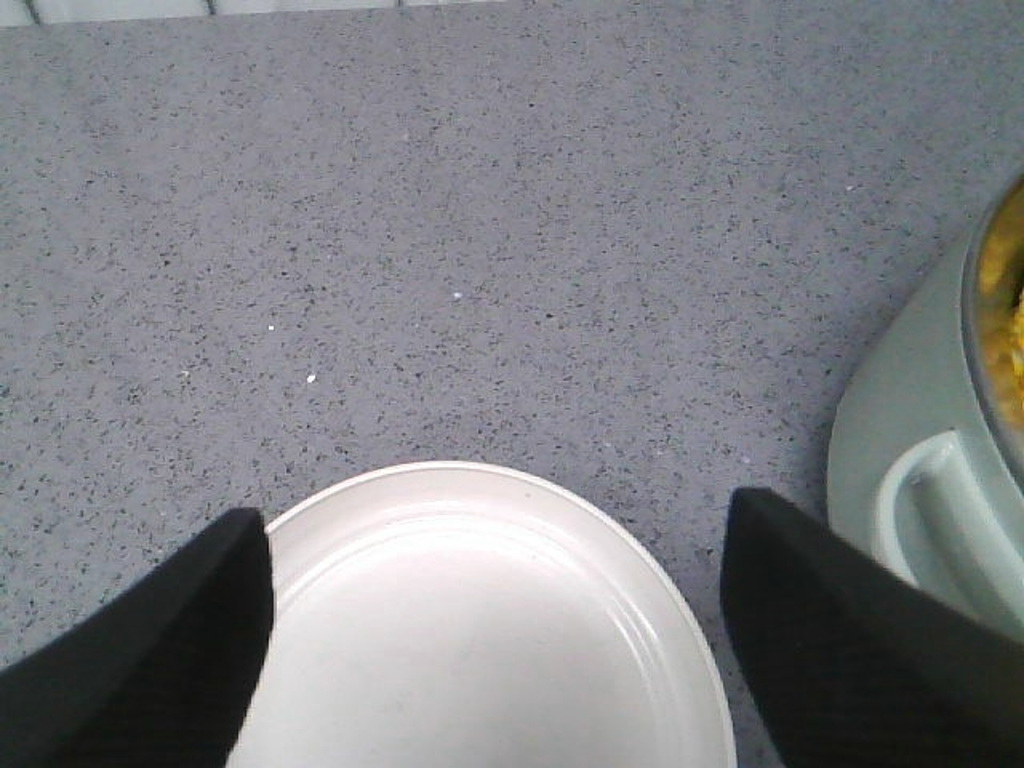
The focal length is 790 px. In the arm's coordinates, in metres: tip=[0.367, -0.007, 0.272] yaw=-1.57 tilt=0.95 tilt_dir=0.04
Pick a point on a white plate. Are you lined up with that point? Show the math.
White plate: pixel (474, 623)
Where the gripper would land if it went straight down: (503, 733)
Error right in the image: about -0.011 m
Error up in the image: about 0.038 m
Image right, in the arm's axes = (cos(yaw), sin(yaw)) = (cos(-1.57), sin(-1.57)) = (0.001, -1.000)
Image up, in the arm's axes = (-sin(yaw), cos(yaw)) = (1.000, 0.001)
Move = error right * image right + error up * image up = -0.011 * (0.001, -1.000) + 0.038 * (1.000, 0.001) = (0.038, 0.011) m
New position = tip + move = (0.367, -0.007) + (0.038, 0.011) = (0.405, 0.004) m
Distance to move = sqrt(0.038^2 + 0.011^2) = 0.040 m
Lined up (within 0.02 m)? 0.040 >= 0.02, so no
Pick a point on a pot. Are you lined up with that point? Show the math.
Pot: pixel (925, 448)
Where the gripper would land if it went straight down: (503, 733)
Error right in the image: about 0.116 m
Error up in the image: about 0.056 m
Image right, in the arm's axes = (cos(yaw), sin(yaw)) = (cos(-1.57), sin(-1.57)) = (0.001, -1.000)
Image up, in the arm's axes = (-sin(yaw), cos(yaw)) = (1.000, 0.001)
Move = error right * image right + error up * image up = 0.116 * (0.001, -1.000) + 0.056 * (1.000, 0.001) = (0.056, -0.116) m
New position = tip + move = (0.367, -0.007) + (0.056, -0.116) = (0.423, -0.123) m
Distance to move = sqrt(0.056^2 + (-0.116)^2) = 0.129 m
Lined up (within 0.02 m)? 0.129 >= 0.02, so no
